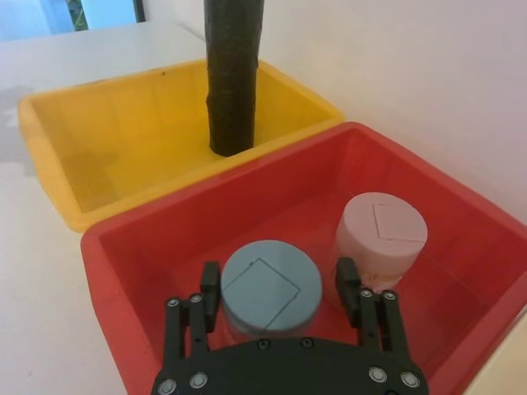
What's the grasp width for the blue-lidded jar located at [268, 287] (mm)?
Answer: Around 51 mm across.
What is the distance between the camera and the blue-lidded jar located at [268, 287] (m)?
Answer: Approximately 0.154 m.
